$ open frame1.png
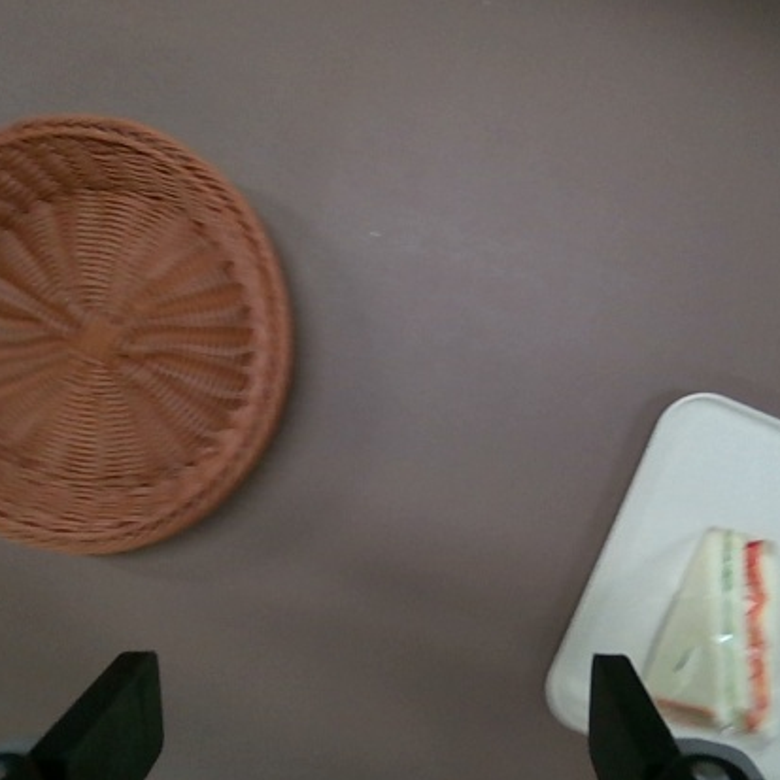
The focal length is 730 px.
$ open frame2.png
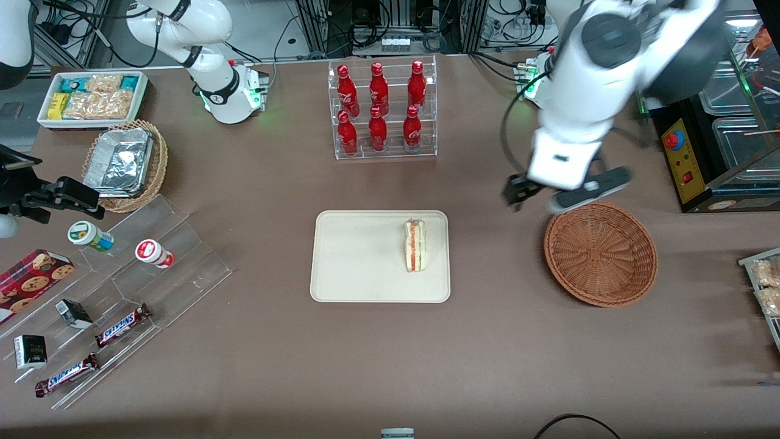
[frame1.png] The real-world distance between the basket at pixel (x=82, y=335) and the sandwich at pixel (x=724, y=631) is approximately 0.506 m.
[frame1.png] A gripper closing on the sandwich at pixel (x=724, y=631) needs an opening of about 0.079 m.
